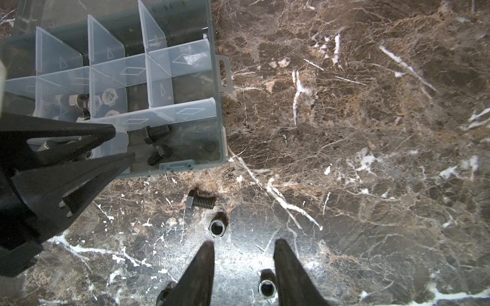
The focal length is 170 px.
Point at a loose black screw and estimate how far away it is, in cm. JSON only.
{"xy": [200, 202], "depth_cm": 22.0}
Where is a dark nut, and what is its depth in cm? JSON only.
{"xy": [267, 288], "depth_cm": 20.7}
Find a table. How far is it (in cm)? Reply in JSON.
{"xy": [371, 132], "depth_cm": 21.7}
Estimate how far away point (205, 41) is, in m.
0.192
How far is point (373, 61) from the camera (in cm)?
22.4
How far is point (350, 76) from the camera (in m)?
0.226
